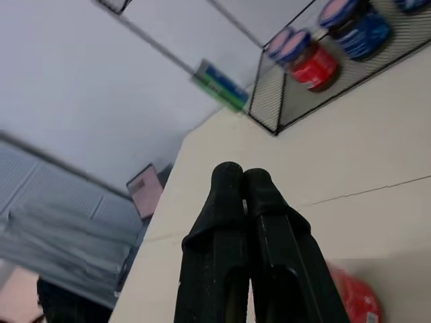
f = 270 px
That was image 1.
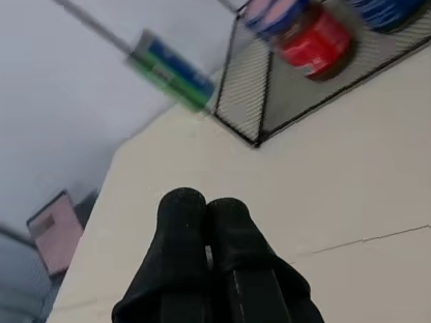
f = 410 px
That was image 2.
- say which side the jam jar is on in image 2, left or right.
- Right
